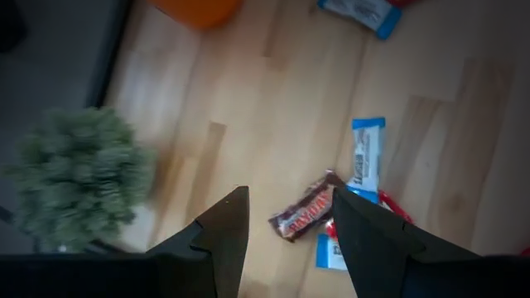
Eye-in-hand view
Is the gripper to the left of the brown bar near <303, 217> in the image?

Yep

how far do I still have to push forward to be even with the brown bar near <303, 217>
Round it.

Roughly 14 cm

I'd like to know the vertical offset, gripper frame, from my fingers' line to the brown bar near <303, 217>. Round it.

Down: 10 cm

